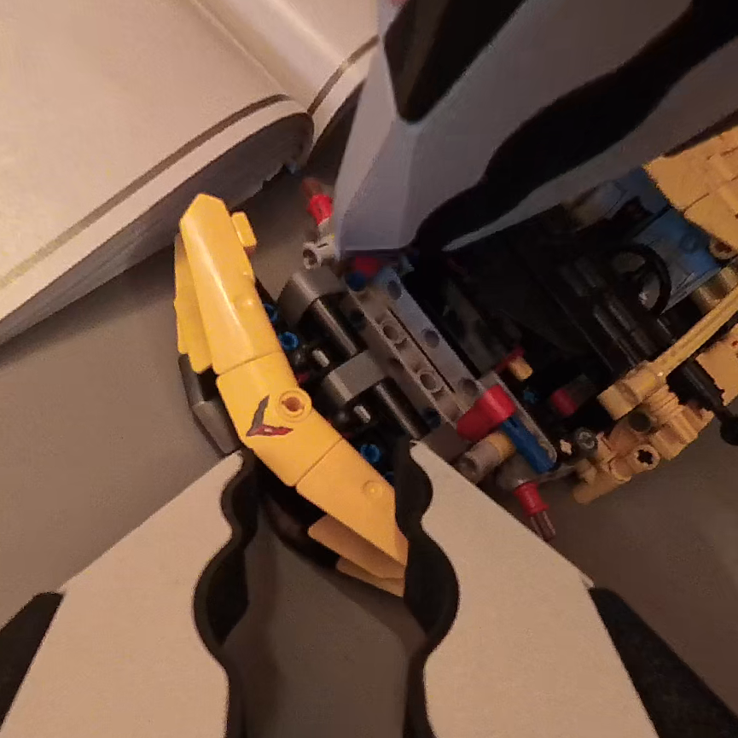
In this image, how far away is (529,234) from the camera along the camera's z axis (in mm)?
188

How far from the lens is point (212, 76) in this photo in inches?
7.50

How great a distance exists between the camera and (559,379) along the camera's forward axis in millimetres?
193

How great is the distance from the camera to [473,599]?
88mm
